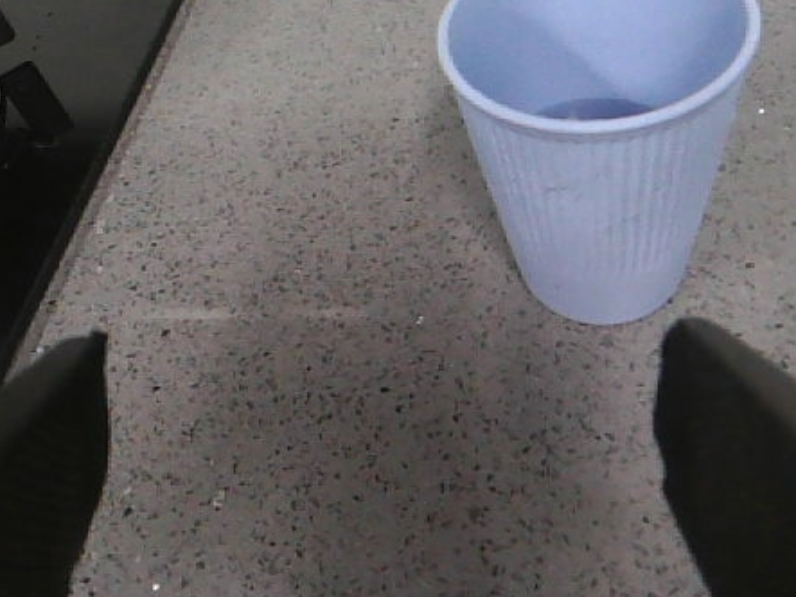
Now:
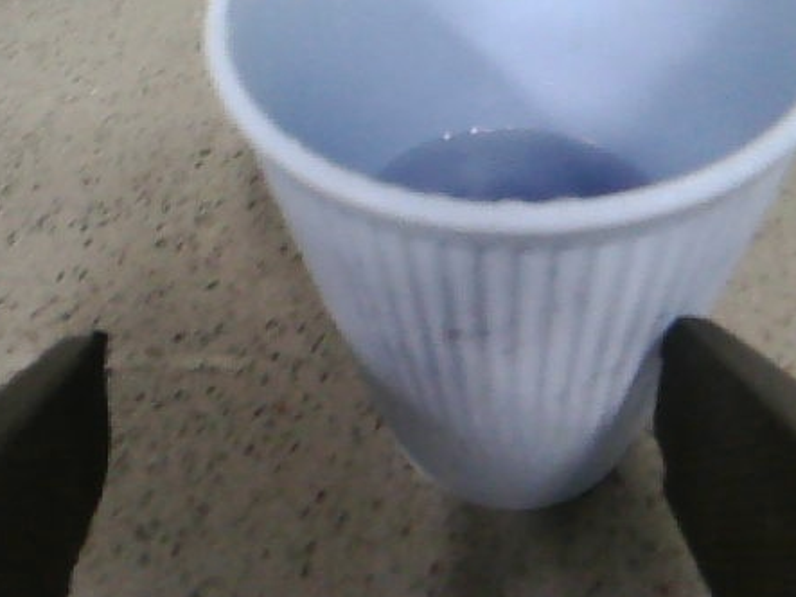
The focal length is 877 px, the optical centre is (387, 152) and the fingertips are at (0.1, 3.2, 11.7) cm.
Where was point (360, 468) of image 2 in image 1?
[511, 295]
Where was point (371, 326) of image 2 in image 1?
[507, 188]
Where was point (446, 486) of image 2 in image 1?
[563, 301]
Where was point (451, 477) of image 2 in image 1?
[559, 296]
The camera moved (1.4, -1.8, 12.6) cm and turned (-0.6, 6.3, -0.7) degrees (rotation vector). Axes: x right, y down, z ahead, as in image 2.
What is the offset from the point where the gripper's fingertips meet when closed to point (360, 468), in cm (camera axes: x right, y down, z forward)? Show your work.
Same point in image 1: (511, 295)
Lens distortion: small
Without the rotation = (511, 295) rotated by (0.6, -6.3, 0.7) degrees = (412, 285)
Parallax in y = 285 - 468 = -183 px
Pixels from centre = 285 - 152 = 133 px
Depth = (focal length × move down - pixels from centre × move ahead) / parallax = (877 × (-1.8) - 133 × 12.6) / (-183) = (-1578.6 - 1675.8) / (-183) = -3254.4 / (-183) = 17.8 cm
Right of the camera = (x - centre x) × depth / focal length = (360 - 387) × 17.8 / 877 = -0.5 cm
Down from the camera = (y - centre y) × depth / focal length = (468 - 152) × 17.8 / 877 = 6.4 cm
Offset = (right, down, depth) - fingertips = (-0.5, 6.4, 17.8) - (0.1, 3.2, 11.7) = (-0.6, 3.2, 6.1) cm
Between the fingers? no
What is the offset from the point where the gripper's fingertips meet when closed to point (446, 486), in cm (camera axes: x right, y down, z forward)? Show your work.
Same point in image 1: (563, 301)
Lens distortion: small
Without the rotation = (563, 301) rotated by (0.6, -6.3, 0.7) degrees = (463, 291)
Parallax in y = 291 - 486 = -195 px
Pixels from centre = 291 - 152 = 139 px
Depth = (focal length × move down - pixels from centre × move ahead) / parallax = (877 × (-1.8) - 139 × 12.6) / (-195) = (-1578.6 - 1751.4) / (-195) = -3330 / (-195) = 17.1 cm
Right of the camera = (x - centre x) × depth / focal length = (446 - 387) × 17.1 / 877 = 1.2 cm
Down from the camera = (y - centre y) × depth / focal length = (486 - 152) × 17.1 / 877 = 6.5 cm
Offset = (right, down, depth) - fingertips = (1.2, 6.5, 17.1) - (0.1, 3.2, 11.7) = (1.1, 3.3, 5.4) cm
Between the fingers? no
